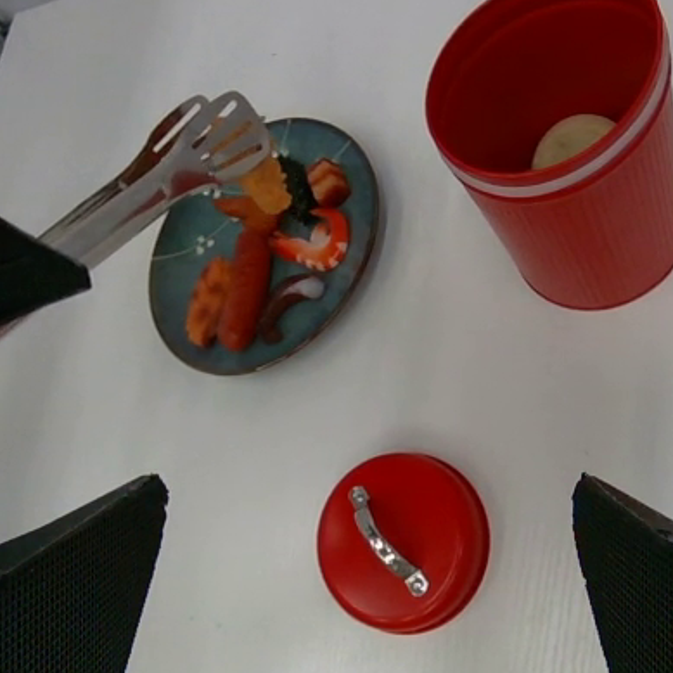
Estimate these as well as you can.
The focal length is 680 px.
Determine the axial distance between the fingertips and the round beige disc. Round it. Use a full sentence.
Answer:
The forward distance from the fingertips along the approach axis to the round beige disc is 27cm.
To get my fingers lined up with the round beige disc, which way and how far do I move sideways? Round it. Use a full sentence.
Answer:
The side-to-side move that centers the gripper on the round beige disc is 11cm right.
